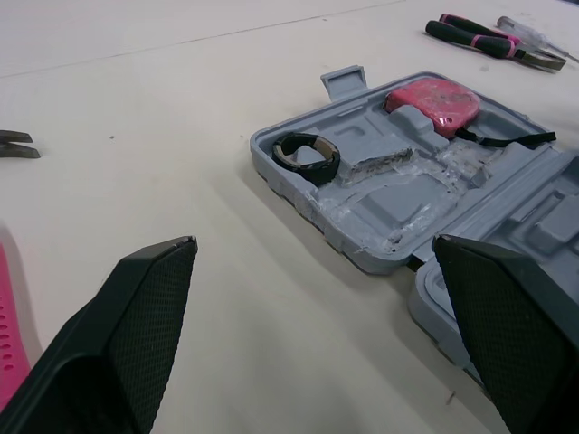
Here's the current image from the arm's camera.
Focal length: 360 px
Can you tell how far the point at (280, 187) is from the camera (m)?
Answer:
The point at (280, 187) has a depth from the camera of 0.208 meters.
Kindly provide the distance between the point at (484, 221) and the point at (68, 222). Give it in m.
Answer:
The segment joining the point at (484, 221) and the point at (68, 222) has a length of 0.226 meters.
How much distance separates the camera from the point at (484, 221) (m)?
Answer:
The estimated depth of the point at (484, 221) from the camera is 0.194 meters.
Camera distance of the point at (325, 363) (m)?
Answer:
The camera depth at the point at (325, 363) is 0.152 meters.
Which would the camera see as farther away: the point at (524, 293) or the point at (68, 222)?
Answer:
From the camera's viewpoint, the farther of the point at (524, 293) and the point at (68, 222) is the point at (68, 222).
Say the depth of the point at (400, 207). Give it in m.
Answer:
The camera depth at the point at (400, 207) is 0.209 meters.
